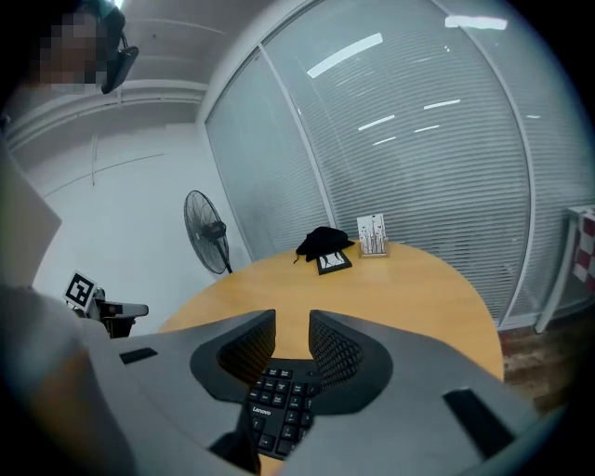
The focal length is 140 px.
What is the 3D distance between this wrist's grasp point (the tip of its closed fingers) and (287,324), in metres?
0.246

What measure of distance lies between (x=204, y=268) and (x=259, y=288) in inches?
50.14

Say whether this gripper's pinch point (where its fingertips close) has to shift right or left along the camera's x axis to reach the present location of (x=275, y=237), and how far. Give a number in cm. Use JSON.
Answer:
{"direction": "left", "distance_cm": 19.3}

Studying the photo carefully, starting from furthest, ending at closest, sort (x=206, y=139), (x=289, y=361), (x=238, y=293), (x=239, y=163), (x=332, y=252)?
(x=206, y=139) > (x=239, y=163) > (x=332, y=252) > (x=238, y=293) > (x=289, y=361)

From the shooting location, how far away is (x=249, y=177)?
117.2cm

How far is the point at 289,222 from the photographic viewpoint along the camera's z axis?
1.096 m

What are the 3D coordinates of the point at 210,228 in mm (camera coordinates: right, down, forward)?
(-813, -90, 1188)

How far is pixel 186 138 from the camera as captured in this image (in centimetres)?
128.3

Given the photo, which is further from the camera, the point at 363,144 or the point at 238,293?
the point at 363,144

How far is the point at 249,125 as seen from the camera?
37.87 inches

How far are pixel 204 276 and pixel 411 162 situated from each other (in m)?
1.994

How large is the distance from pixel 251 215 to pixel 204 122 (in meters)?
1.415

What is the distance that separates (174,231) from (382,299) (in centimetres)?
177.9

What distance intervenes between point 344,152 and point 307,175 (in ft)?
0.891

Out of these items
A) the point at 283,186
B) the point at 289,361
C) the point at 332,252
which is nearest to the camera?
the point at 289,361

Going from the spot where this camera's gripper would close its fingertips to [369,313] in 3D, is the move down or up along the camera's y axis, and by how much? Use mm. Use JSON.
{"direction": "down", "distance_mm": 106}

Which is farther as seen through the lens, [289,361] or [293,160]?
[293,160]

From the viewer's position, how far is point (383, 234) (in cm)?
44.4

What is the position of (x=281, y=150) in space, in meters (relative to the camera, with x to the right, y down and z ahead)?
(-0.117, -0.621, 0.896)

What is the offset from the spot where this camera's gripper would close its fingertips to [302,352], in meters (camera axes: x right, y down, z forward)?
(0.016, 0.159, 0.111)

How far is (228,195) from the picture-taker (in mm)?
1486

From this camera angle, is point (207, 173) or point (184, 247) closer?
point (184, 247)

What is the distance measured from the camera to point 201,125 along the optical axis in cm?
131.3

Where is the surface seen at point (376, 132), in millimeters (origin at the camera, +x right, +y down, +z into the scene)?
(397, -529, 553)

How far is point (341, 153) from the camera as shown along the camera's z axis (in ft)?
2.282

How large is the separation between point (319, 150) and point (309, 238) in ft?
1.744

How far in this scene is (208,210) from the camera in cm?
127.2
